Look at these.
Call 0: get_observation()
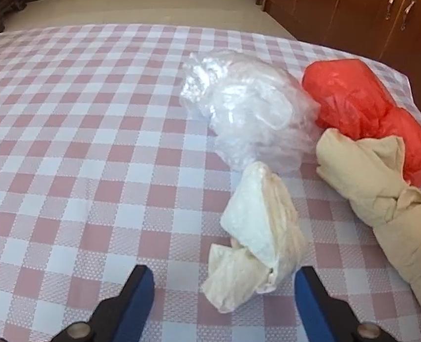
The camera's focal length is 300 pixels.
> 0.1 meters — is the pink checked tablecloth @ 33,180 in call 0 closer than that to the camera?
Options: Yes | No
No
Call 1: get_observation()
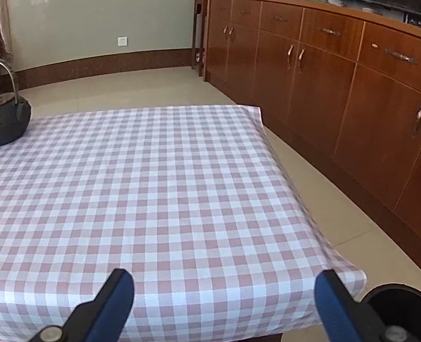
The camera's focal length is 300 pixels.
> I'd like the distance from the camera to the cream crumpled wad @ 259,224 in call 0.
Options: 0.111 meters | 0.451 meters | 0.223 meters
0.111 meters
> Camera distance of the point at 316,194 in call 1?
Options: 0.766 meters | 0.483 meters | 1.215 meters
1.215 meters
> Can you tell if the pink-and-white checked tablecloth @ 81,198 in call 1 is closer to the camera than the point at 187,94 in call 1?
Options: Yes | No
Yes
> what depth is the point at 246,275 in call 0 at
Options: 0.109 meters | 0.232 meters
0.109 meters
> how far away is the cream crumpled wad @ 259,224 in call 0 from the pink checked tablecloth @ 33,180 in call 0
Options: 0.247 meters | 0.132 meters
0.132 meters
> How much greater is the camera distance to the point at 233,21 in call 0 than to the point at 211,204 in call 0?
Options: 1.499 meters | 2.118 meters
1.499 meters
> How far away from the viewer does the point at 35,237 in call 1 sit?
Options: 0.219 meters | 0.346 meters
0.346 meters
